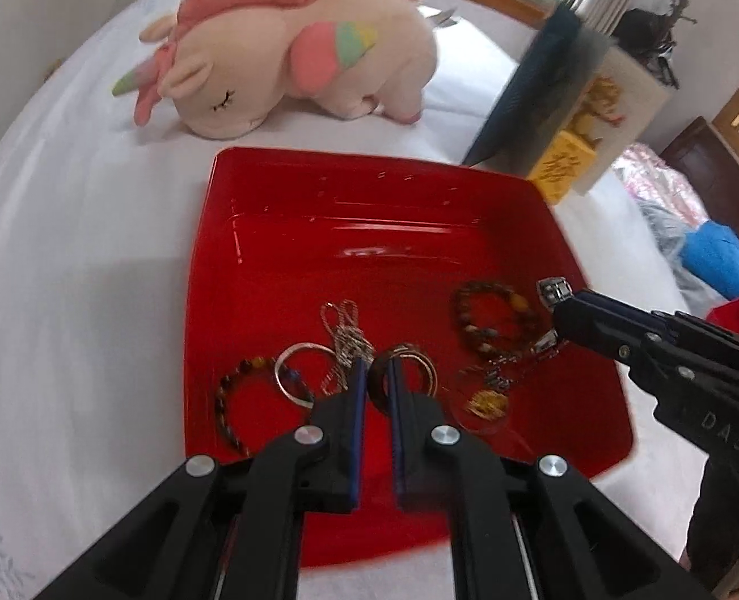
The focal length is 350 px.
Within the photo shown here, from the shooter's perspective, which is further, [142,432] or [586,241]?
[586,241]

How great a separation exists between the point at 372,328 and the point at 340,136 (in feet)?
0.684

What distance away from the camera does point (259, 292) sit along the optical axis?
227 millimetres

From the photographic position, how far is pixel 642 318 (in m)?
0.121

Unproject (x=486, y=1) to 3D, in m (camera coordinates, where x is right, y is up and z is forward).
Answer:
(0.620, 1.575, 1.257)

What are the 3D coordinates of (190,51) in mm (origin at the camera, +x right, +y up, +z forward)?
(-133, 180, 183)

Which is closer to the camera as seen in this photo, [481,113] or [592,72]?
[592,72]

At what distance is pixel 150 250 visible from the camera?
0.712ft

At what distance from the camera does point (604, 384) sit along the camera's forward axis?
0.641 ft

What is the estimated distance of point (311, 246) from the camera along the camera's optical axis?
0.837 ft

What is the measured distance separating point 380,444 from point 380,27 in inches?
13.00

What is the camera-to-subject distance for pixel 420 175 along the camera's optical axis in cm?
24.3

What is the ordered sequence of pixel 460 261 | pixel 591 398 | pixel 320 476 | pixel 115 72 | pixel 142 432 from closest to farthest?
pixel 320 476 < pixel 142 432 < pixel 591 398 < pixel 460 261 < pixel 115 72

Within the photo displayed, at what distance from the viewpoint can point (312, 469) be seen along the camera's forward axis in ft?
0.249

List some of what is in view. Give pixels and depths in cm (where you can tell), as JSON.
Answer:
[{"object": "white bed", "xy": [62, 253]}, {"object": "pink unicorn toy", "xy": [289, 54], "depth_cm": 21.9}, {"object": "brown ring", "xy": [377, 386]}, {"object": "red tray", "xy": [272, 230], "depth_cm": 25.3}]

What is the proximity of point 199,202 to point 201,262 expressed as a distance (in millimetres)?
113

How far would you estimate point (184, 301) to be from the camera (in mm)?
208

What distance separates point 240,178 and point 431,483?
21.6 cm
